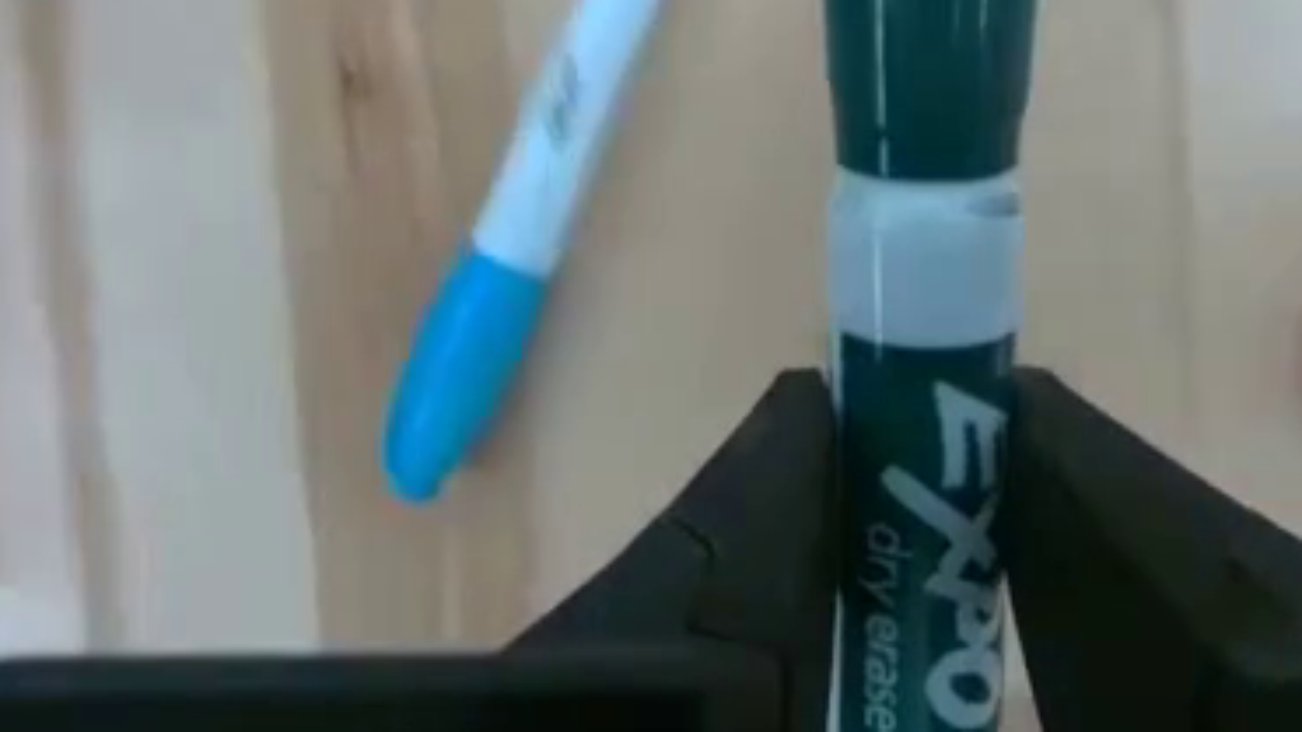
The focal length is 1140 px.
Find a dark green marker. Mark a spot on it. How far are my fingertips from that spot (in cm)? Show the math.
Where the fingertips would meet: at (915, 405), depth ≈ 10.9 cm
Dark green marker: at (929, 243), depth ≈ 8.9 cm
Ahead = object depth − fingertip depth = 8.9 − 10.9 = -2.0 cm
Right of the fingertips ≈ -0.1 cm
Down from the fingertips ≈ -1.6 cm
Straight-line distance = √(ahead² + right² + down²) = √((-2.0)² + (-0.1)² + (-1.6)²) = 2.6 cm
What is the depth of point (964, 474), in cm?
9.2
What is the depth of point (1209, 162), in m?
0.15
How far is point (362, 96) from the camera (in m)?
0.17
